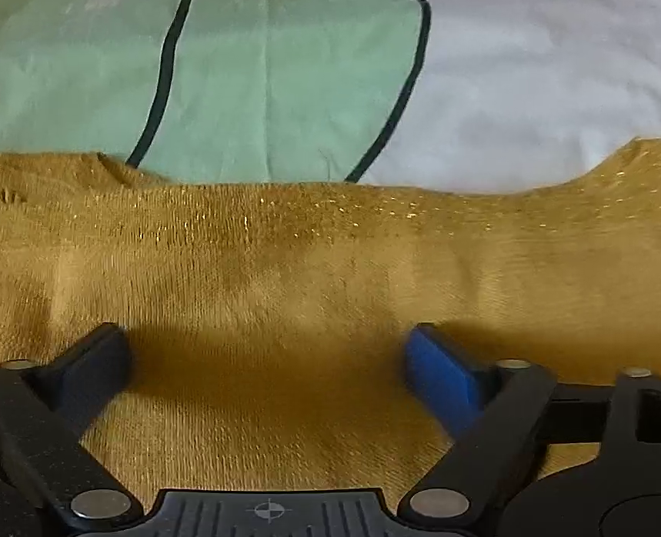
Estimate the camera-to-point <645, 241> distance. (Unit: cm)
16.1 cm
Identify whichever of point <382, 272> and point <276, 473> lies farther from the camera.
point <382, 272>
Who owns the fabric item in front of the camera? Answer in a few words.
Can't tell from the photo.
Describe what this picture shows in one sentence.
A black gripper with two separated fingers, one with a blue tip, is held over a mustard-yellow knit cloth lying on a green and white fabric with black lines.
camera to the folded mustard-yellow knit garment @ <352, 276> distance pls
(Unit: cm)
15.1 cm
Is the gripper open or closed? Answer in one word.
Open
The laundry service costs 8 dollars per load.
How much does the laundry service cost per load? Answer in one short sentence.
It costs 8 dollars per load.
